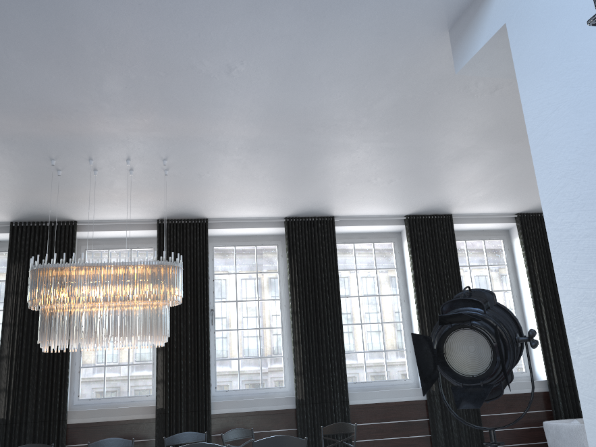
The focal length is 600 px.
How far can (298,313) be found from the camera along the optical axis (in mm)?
7035

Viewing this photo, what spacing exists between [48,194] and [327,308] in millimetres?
3327

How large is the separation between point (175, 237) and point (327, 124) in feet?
9.60

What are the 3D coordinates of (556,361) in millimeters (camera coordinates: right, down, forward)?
(3137, 1673, 7331)

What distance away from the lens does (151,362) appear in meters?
7.03

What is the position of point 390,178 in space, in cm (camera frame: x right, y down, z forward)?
(96, -47, 622)

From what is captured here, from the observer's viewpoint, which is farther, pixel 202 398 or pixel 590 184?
pixel 202 398

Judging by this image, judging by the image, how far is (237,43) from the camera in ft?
12.0

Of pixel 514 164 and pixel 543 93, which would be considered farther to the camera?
pixel 514 164

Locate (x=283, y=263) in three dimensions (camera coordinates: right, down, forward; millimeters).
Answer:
(-189, 508, 7602)

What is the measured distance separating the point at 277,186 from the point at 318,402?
2.52 meters

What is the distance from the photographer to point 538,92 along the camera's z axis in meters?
2.84

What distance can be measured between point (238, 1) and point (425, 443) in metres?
5.52

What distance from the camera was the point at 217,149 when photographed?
5.21 m

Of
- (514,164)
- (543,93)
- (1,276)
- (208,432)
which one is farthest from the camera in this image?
(1,276)

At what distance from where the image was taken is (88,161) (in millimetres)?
5273

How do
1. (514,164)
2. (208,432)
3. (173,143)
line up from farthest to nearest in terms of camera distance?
(208,432)
(514,164)
(173,143)

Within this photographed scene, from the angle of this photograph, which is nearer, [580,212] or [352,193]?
[580,212]

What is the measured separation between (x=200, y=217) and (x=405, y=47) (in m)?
3.91

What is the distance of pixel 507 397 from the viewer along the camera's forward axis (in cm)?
720

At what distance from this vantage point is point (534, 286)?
7.56m

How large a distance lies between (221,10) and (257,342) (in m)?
4.77

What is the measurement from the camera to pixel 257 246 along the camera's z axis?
763cm
